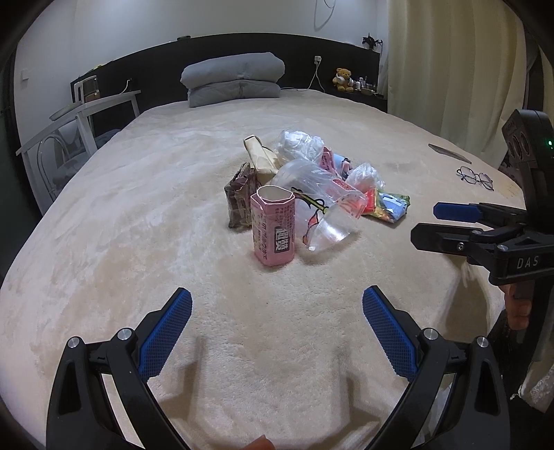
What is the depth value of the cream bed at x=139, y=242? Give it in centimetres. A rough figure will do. 20 centimetres
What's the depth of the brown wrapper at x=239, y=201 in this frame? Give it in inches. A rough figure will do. 8 inches
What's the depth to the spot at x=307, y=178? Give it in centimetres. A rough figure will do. 18 centimetres
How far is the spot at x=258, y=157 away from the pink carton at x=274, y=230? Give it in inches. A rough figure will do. 4 inches
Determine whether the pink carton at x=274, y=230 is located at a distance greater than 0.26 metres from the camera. No
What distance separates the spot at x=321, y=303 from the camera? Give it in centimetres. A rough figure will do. 16 centimetres
